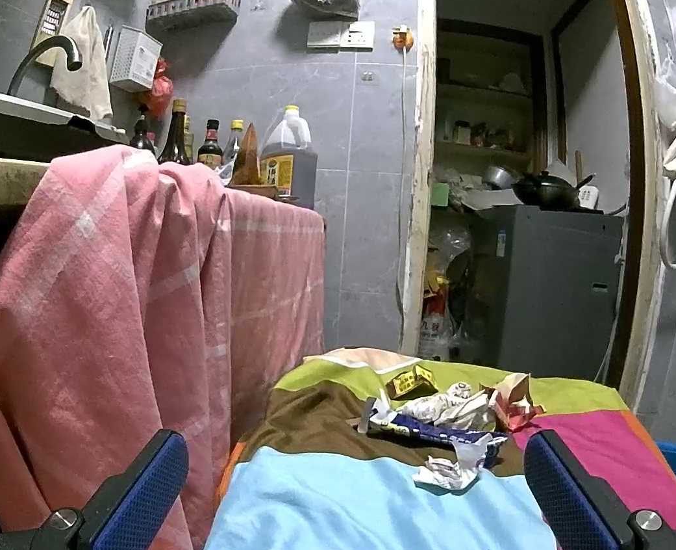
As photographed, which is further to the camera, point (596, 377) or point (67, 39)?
point (596, 377)

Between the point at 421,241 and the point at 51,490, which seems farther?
the point at 421,241

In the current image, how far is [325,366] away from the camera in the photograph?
505 millimetres

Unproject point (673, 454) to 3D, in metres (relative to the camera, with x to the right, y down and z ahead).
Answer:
(0.588, 0.293, 0.457)

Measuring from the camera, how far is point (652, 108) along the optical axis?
2.746 feet

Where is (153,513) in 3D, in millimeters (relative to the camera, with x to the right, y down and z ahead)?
(-47, 58, 78)

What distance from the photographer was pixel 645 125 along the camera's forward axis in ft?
2.880

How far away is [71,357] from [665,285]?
4.226 ft

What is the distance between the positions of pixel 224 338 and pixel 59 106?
682mm

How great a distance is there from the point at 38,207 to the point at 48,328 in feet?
0.178

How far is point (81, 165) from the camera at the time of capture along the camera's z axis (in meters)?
0.164

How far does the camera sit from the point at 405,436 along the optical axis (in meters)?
0.377

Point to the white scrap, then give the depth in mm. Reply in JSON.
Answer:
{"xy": [446, 471], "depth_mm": 290}

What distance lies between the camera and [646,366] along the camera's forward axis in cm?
89.7

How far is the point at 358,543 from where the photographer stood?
224 millimetres

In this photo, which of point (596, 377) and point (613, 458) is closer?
point (613, 458)

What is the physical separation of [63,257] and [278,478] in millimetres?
232

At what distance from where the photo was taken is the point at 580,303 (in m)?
1.272
